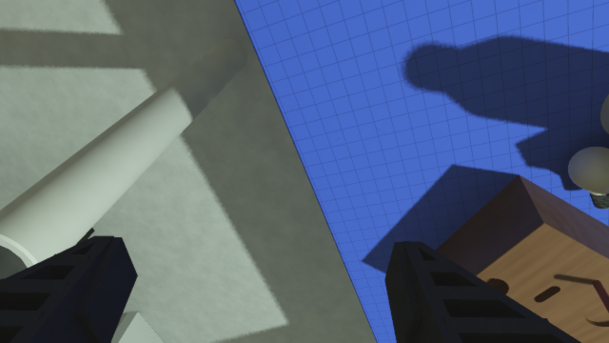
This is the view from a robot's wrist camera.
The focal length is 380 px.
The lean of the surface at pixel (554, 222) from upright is 1 deg.
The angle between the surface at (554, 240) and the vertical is 90 deg.
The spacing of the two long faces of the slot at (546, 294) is 8 mm.
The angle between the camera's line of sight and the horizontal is 55 deg.
